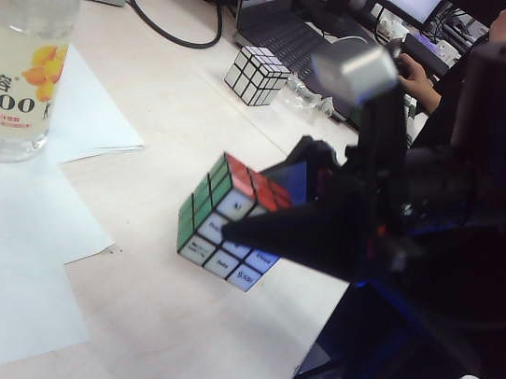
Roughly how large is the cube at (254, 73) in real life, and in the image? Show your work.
Real size ~ 7.7 cm
Edges: (237, 56), (275, 95)
Apparent size = sqrt((275 - 237)**2 + (95 - 56)**2) = 54 px
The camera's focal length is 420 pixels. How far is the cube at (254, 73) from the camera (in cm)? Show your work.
Distance = focal length * real size / apparent size = 420 * 7.7 / 54 = 59.9 cm
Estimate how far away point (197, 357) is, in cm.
29.8
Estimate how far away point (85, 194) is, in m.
0.34
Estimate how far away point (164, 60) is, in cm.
56.7
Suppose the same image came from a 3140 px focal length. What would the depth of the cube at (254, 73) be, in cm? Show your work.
Distance = focal length * real size / apparent size = 3140 * 7.7 / 54 = 447.7 cm
